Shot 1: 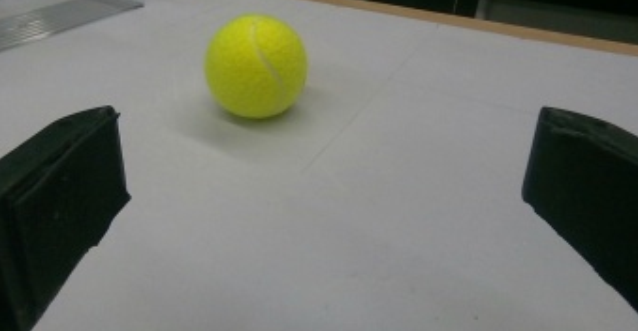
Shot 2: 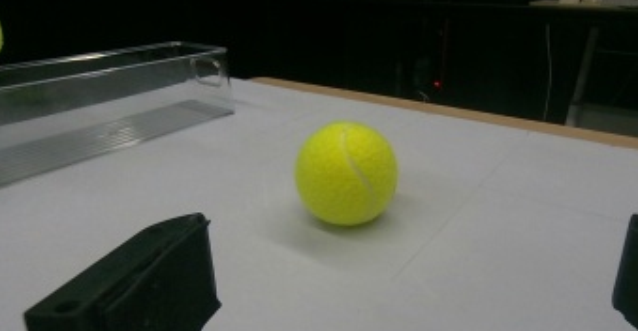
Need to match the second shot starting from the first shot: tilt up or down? up
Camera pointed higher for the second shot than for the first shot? yes
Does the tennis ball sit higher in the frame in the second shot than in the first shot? no
